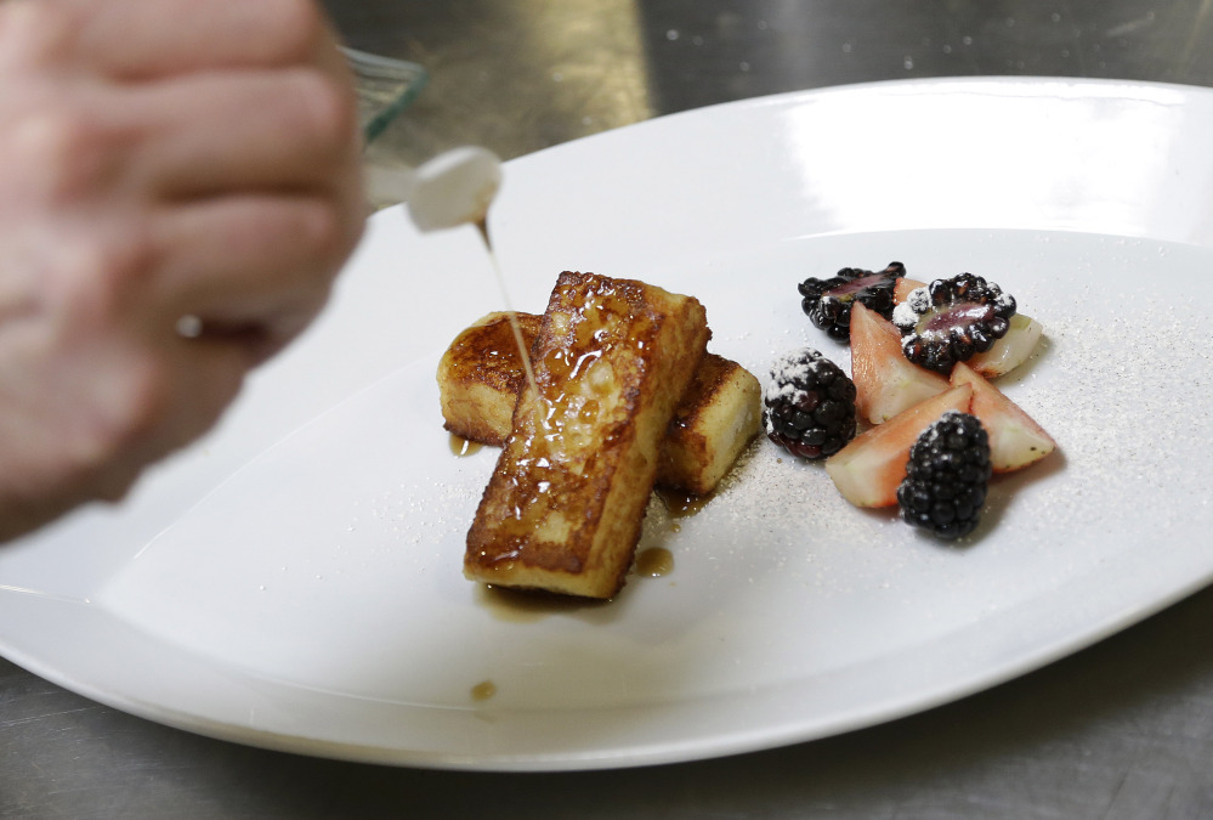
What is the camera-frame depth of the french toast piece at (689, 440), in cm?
56.7
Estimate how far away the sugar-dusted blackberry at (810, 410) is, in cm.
54.8
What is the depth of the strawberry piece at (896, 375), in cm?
55.8
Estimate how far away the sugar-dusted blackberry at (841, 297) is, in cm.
57.9
